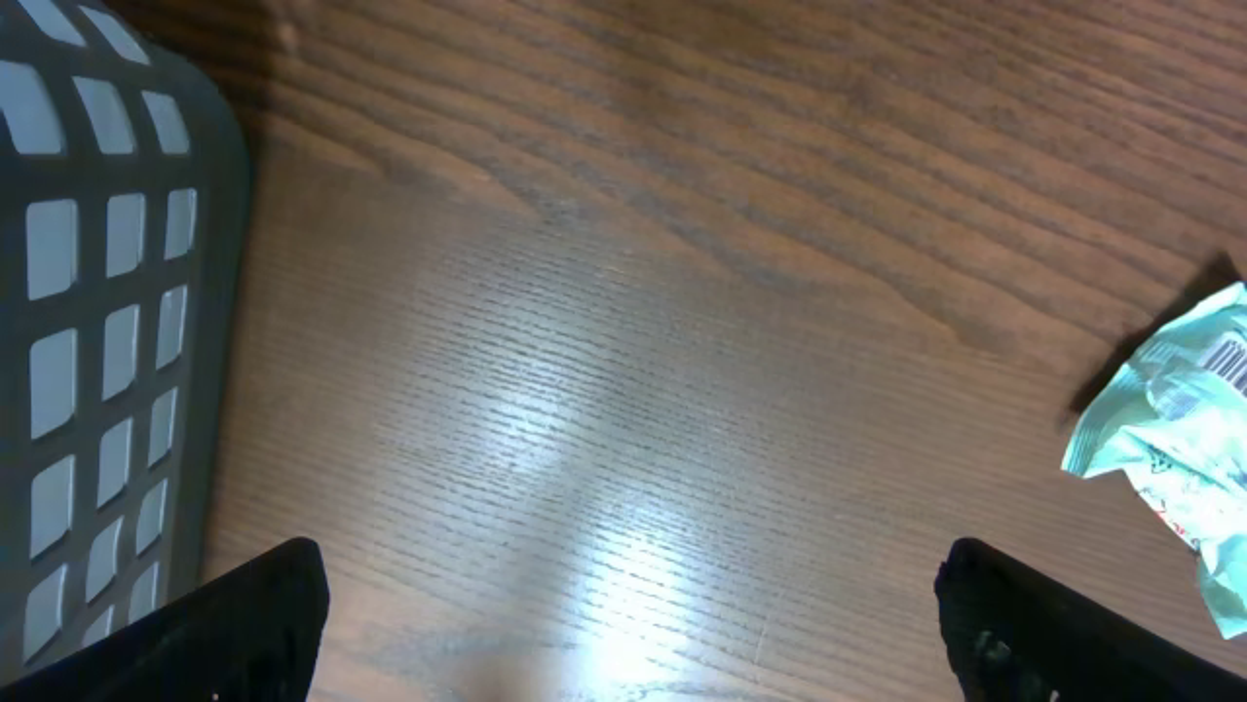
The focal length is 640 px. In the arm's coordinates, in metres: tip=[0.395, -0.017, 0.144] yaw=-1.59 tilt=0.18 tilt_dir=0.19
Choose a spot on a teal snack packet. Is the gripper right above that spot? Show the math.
Teal snack packet: pixel (1162, 426)
Spot straight below the gripper: (642, 330)
Offset right in the picture: about 0.199 m
Offset up in the picture: about -0.030 m
Picture right, in the arm's axes = (cos(yaw), sin(yaw)) = (cos(-1.59), sin(-1.59)) = (-0.019, -1.000)
Picture up, in the arm's axes = (-sin(yaw), cos(yaw)) = (1.000, -0.019)
Move = offset right * picture right + offset up * picture up = 0.199 * (-0.019, -1.000) + (-0.030) * (1.000, -0.019) = (-0.034, -0.198) m
New position = tip + move = (0.395, -0.017) + (-0.034, -0.198) = (0.361, -0.215) m
Distance to move = sqrt((-0.034)^2 + (-0.198)^2) = 0.201 m
Lined up (within 0.02 m)? 0.201 >= 0.02, so no
